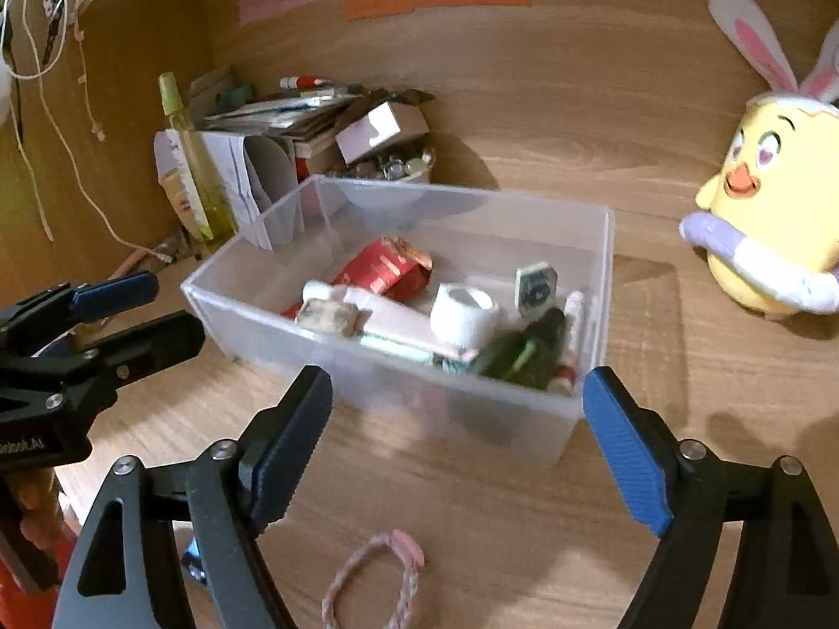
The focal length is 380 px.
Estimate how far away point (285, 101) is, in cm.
33.6
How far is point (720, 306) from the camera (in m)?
0.258
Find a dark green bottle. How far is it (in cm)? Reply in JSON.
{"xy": [524, 352], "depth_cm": 21.7}
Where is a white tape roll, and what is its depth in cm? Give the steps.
Position in the image: (465, 309)
Edge pixels: (433, 307), (496, 326)
Size in the image = √((496 - 433)² + (326 - 307)²) = 66 px
Actual size ≈ 3.9 cm
Depth = focal length · actual size / size in the image = 380 · 3.9 / 66 = 22.5 cm
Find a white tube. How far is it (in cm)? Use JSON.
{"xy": [395, 319], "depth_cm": 24.6}
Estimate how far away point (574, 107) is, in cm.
33.3
